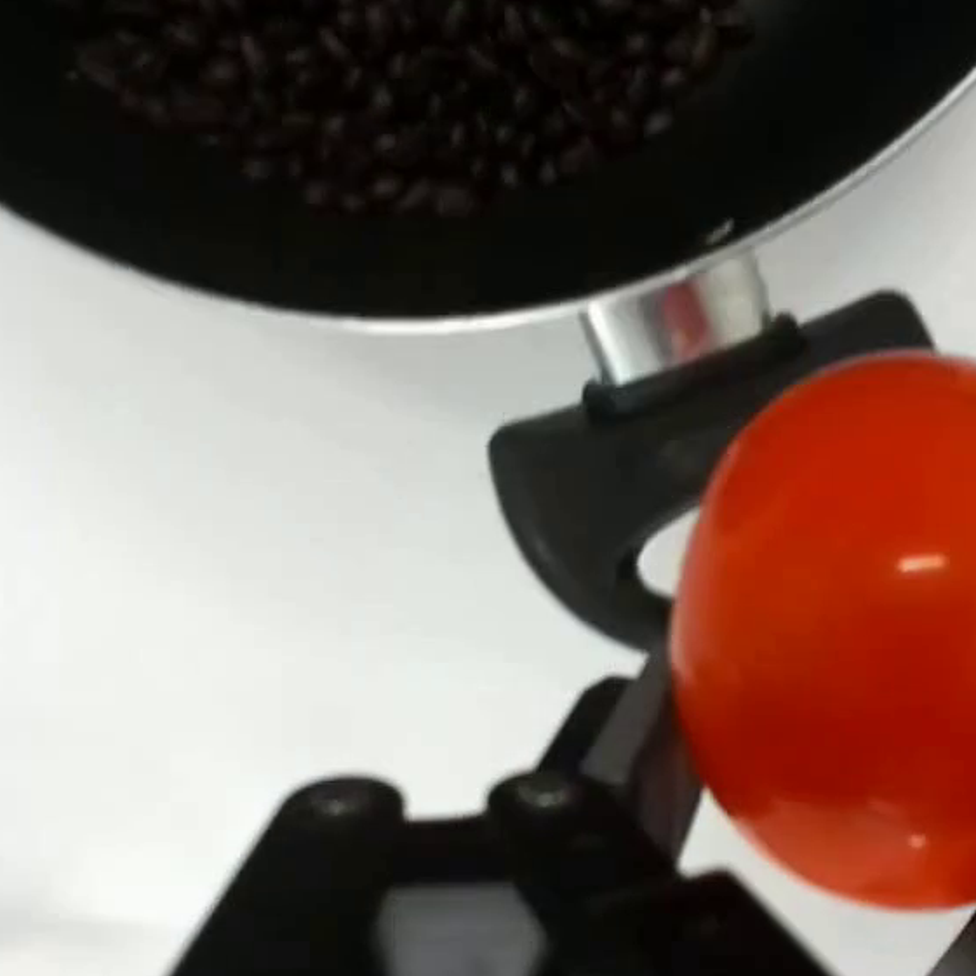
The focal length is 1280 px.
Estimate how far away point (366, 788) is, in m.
0.120
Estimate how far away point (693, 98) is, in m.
0.300
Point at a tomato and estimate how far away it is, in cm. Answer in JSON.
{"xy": [893, 635], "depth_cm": 13.4}
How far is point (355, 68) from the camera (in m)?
0.295
